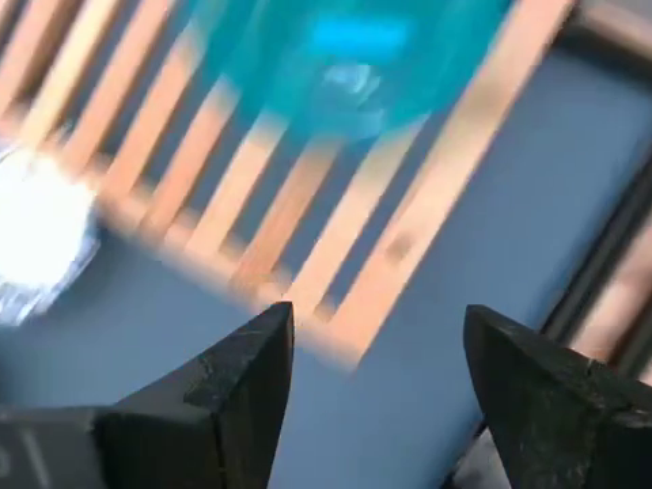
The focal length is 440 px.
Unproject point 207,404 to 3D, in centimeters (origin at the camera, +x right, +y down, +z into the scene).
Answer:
(-1.6, 2.2, 6.1)

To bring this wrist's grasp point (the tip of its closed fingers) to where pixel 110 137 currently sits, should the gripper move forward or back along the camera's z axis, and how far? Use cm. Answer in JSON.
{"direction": "forward", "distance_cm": 13.2}

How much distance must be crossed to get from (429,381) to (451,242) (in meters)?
0.12

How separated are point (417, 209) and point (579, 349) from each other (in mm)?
250

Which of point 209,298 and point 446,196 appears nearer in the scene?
point 446,196

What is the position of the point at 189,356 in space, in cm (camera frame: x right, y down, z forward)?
(-12.5, 10.3, 40.4)

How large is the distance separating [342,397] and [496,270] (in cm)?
17.2

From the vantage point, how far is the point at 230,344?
0.269 feet

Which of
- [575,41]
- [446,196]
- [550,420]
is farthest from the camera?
[575,41]

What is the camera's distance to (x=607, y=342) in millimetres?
362

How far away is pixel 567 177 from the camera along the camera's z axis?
1.196 ft

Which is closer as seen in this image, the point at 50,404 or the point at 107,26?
the point at 107,26

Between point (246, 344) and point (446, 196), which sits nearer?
point (246, 344)

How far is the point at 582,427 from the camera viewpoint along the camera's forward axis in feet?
0.20

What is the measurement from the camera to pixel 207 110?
0.23 meters

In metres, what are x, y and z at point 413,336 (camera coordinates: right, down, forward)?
(0.076, 0.079, 0.379)

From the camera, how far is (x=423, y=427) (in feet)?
1.24

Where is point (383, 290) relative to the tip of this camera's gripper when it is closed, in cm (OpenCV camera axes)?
(1.5, 0.3, 10.7)

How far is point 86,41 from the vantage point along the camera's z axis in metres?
0.23

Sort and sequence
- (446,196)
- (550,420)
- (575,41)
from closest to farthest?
(550,420)
(446,196)
(575,41)

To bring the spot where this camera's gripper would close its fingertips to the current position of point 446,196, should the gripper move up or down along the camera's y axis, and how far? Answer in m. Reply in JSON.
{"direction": "up", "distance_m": 0.043}

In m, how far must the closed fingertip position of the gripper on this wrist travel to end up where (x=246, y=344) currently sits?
0.04

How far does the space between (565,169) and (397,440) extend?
0.896ft

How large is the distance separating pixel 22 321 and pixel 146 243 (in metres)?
0.15

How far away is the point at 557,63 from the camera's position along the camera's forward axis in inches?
14.37

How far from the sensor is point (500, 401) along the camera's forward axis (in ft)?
0.29

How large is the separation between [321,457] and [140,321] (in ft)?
0.68
